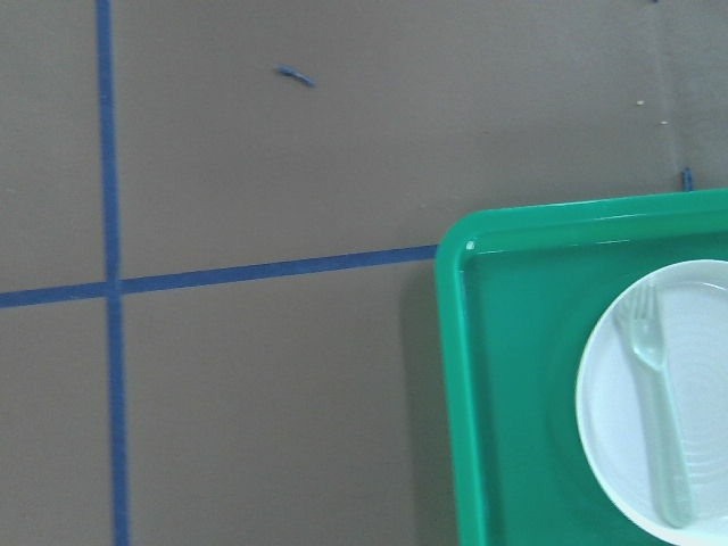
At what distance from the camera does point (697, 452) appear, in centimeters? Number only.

34.5

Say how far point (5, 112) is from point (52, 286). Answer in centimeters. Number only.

12.4

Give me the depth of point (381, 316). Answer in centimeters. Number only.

35.5

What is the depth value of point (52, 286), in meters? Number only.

0.342

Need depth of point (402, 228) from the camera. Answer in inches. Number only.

14.3

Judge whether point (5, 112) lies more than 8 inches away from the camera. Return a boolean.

true

